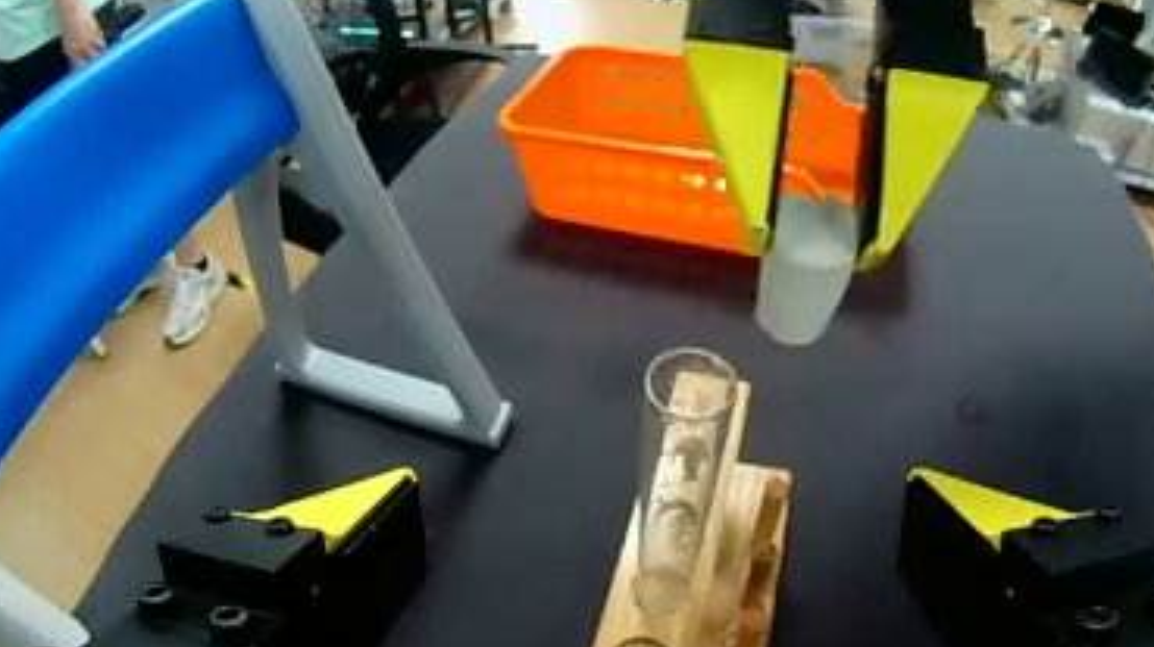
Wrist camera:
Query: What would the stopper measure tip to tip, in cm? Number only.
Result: 3.0
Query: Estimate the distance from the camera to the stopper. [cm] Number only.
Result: 12.1
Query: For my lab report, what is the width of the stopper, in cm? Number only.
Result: 1.7
